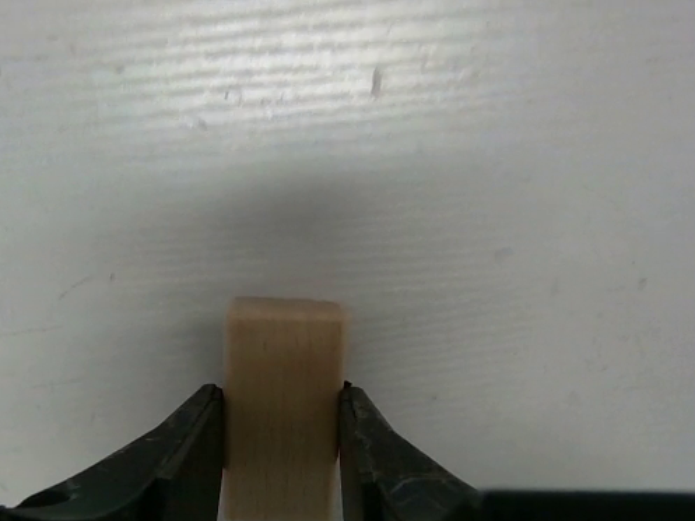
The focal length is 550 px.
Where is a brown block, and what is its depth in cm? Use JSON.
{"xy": [283, 342], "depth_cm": 13.1}
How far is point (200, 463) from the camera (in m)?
0.108
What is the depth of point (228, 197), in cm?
13.9
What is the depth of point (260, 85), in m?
0.131
